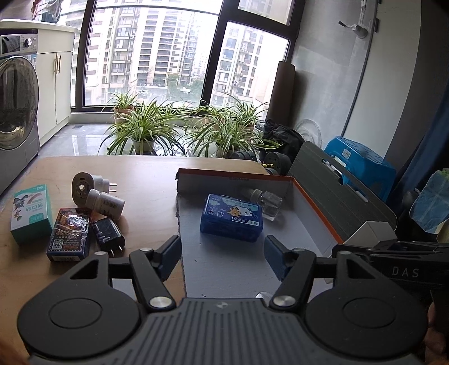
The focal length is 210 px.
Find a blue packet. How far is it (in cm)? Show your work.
Location: (231, 221)
Edge pixels: (202, 212), (262, 223)
Apparent size = √((262 − 202)² + (223 − 212)²) = 61 px
Physical size ≈ 8.6 cm
Depth = focal length × physical size / apparent size = 210 × 8.6 / 61 = 29.6 cm
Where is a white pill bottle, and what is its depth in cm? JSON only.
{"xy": [105, 203], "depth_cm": 25.7}
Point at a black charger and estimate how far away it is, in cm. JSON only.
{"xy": [108, 234], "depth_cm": 23.2}
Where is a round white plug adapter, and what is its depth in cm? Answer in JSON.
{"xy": [84, 184], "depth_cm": 26.2}
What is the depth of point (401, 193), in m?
0.667
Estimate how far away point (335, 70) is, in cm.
114.2
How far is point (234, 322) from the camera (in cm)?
5.1
